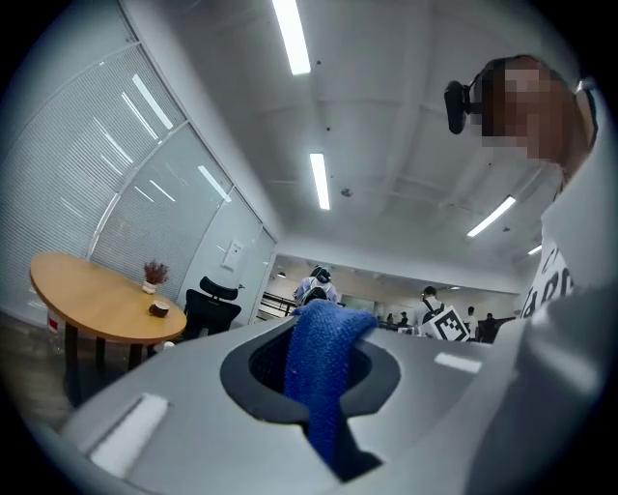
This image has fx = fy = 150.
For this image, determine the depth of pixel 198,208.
Its depth is about 61 inches.
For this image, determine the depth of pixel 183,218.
Its depth is about 54 inches.
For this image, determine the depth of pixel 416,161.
Its depth is about 84 inches.
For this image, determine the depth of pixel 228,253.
Its depth is about 87 inches.
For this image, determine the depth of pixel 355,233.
Its depth is about 143 inches.
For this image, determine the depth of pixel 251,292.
Its depth is about 120 inches.
